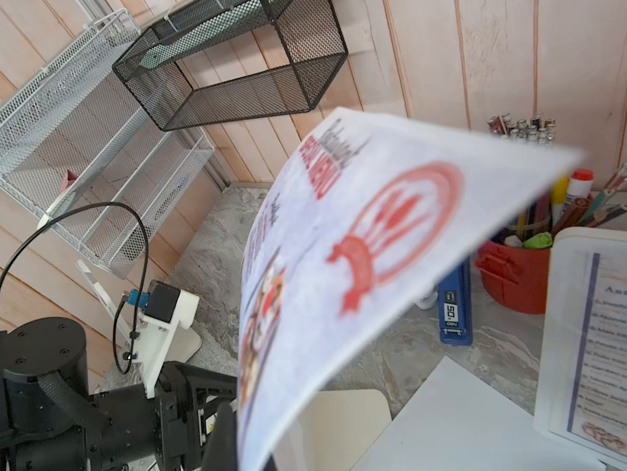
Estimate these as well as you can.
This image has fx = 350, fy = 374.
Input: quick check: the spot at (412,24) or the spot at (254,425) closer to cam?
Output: I'd say the spot at (254,425).
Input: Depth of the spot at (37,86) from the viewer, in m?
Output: That's 0.458 metres.
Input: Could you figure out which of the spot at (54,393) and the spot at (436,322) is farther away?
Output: Probably the spot at (436,322).
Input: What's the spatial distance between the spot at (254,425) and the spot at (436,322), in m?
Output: ~0.450 metres
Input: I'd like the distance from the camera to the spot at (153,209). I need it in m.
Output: It's 0.634 metres away.
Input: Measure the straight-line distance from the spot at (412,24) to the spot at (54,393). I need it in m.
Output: About 0.523 metres.
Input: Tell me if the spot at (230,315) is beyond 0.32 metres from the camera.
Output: Yes
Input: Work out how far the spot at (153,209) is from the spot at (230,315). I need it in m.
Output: Approximately 0.246 metres.
